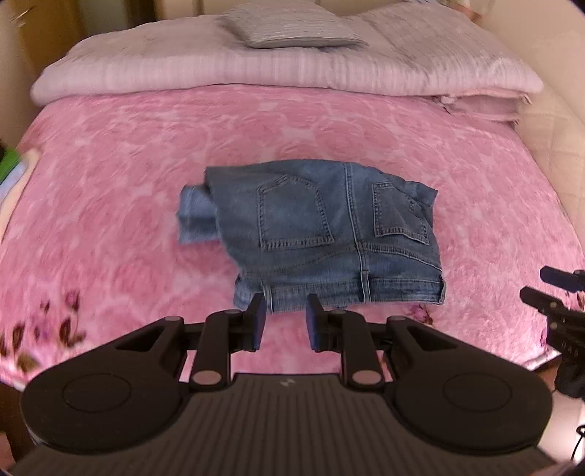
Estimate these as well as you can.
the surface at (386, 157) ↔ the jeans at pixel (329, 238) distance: 13 inches
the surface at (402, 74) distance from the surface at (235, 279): 30 inches
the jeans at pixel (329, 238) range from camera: 17 inches
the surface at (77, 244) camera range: 17 inches
